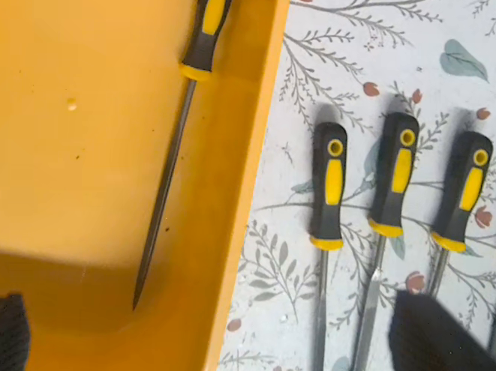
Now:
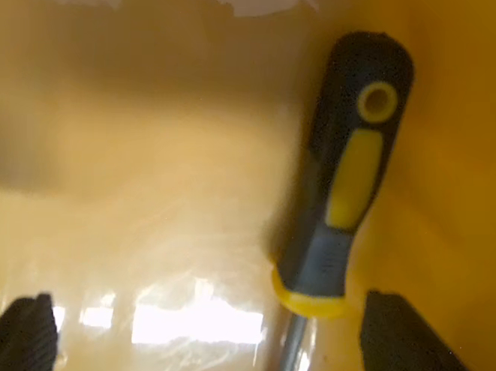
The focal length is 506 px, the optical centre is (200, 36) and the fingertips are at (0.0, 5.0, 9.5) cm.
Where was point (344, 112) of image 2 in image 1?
out of view
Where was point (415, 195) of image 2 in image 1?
[240, 22]
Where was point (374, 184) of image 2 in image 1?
[223, 14]
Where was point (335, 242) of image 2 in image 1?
[207, 41]
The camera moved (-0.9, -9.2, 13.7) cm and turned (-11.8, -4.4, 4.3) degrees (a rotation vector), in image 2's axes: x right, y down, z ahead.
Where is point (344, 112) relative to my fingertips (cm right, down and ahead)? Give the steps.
Same point in image 1: out of view, so can't triangulate
Estimated depth ≈ 10.3 cm
Right of the camera ≈ 2.9 cm
Down from the camera ≈ 1.4 cm
From the fingertips = (right, down, depth) - fingertips = (2.9, 1.4, 10.3) - (0.0, 5.0, 9.5) = (2.9, -3.6, 0.8) cm
Is that point where the fingertips would close? no
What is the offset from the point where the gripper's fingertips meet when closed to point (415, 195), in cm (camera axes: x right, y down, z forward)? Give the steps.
Same point in image 1: (240, 22)
Lens distortion: small
Without the rotation = (240, 22) rotated by (11.8, 4.4, -4.3) degrees = (276, -90)
Disparity in y = -90 - 195 = -285 px
Pixels from centre = -90 - 36 = -126 px
Depth = (focal length × move down - pixels from centre × move ahead) / disparity = (506 × (-9.2) - (-126) × 13.7) / (-285) = (-4655.2 - (-1726.2)) / (-285) = -2929 / (-285) = 10.3 cm
Right of the camera ≈ 4.4 cm
Down from the camera ≈ 3.0 cm
From the fingertips = (right, down, depth) - fingertips = (4.4, 3.0, 10.3) - (0.0, 5.0, 9.5) = (4.4, -2.0, 0.8) cm
Is that point where the fingertips would close? no
